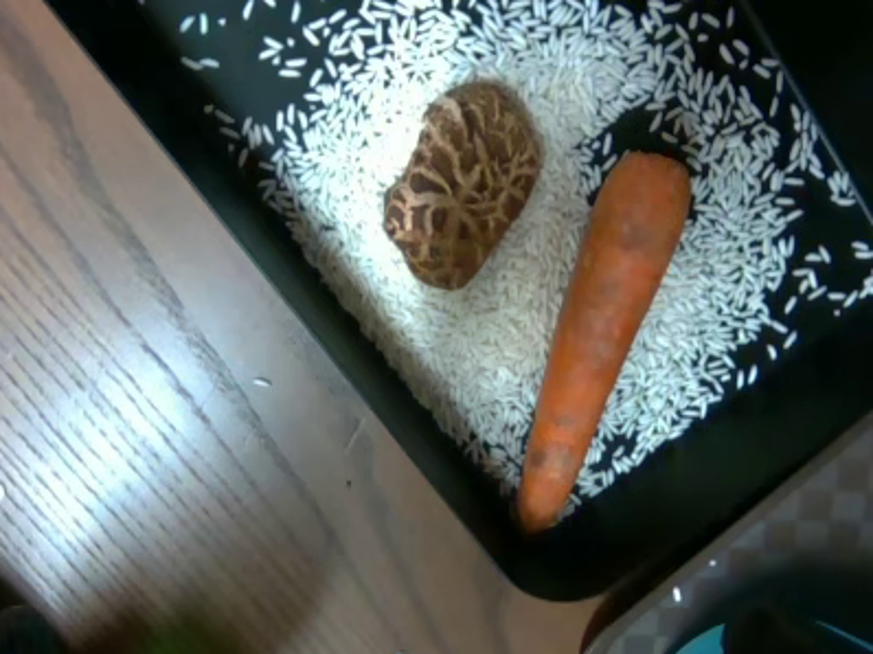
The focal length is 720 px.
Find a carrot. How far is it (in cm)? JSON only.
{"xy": [641, 203], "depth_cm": 21.5}
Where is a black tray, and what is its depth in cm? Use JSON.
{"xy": [637, 530], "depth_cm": 25.0}
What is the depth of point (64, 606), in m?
0.276
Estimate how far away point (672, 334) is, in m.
0.254
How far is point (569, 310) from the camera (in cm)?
23.5
